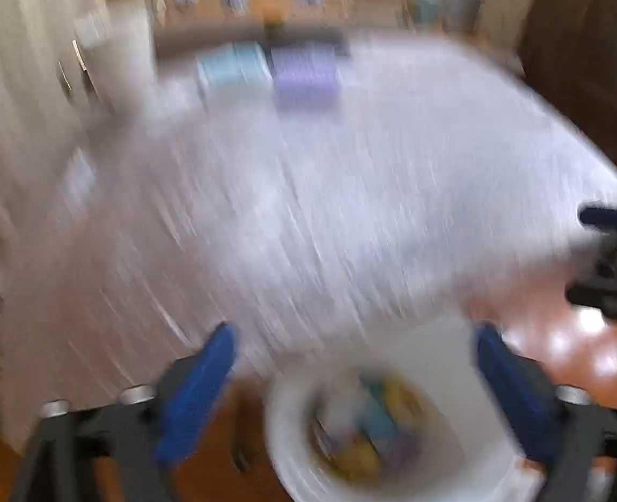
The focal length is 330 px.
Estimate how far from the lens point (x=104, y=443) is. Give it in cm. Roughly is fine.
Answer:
Roughly 6 centimetres.
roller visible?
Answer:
no
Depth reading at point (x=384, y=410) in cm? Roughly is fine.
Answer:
Around 47 centimetres.
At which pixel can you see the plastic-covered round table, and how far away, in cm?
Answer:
(x=335, y=215), 23 centimetres
